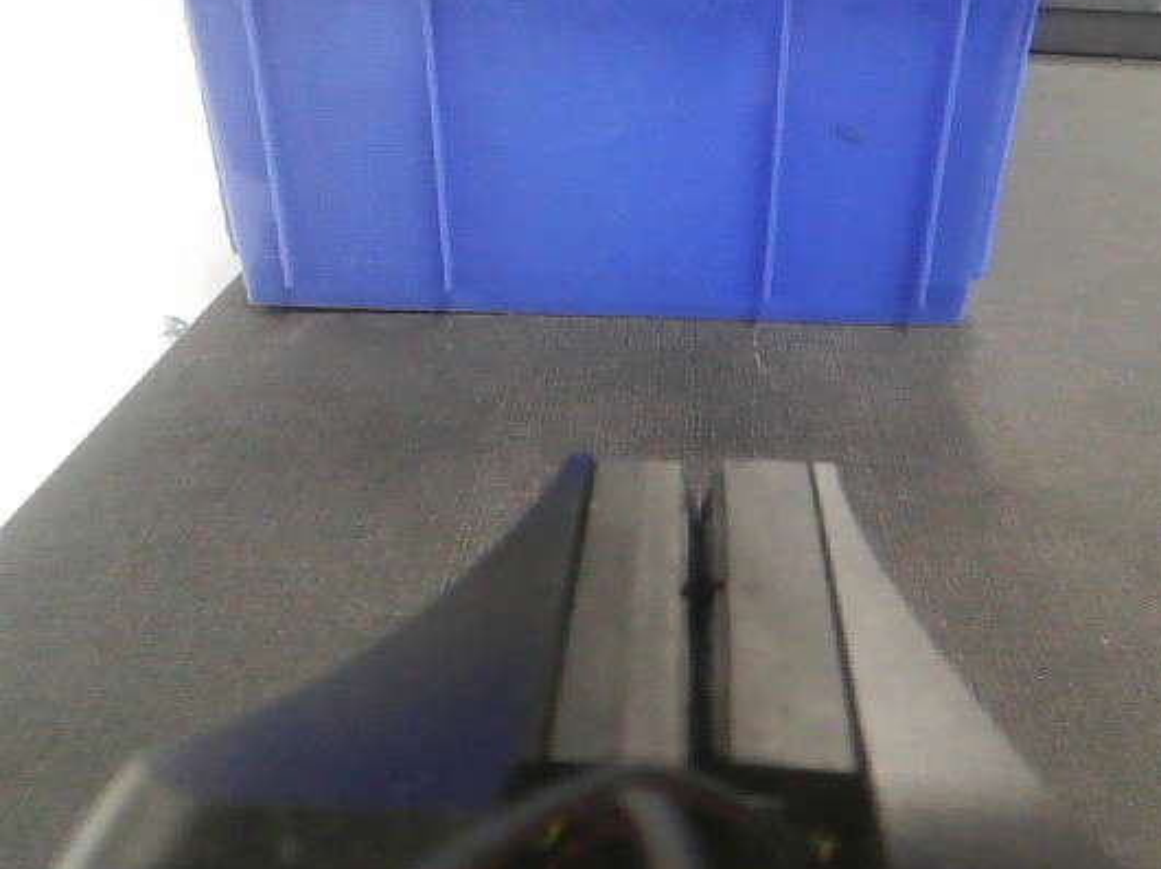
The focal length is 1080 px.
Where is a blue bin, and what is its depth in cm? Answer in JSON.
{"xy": [601, 88], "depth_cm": 42.1}
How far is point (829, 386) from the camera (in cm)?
42.7
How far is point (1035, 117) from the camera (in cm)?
80.8
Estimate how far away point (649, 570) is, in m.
0.091
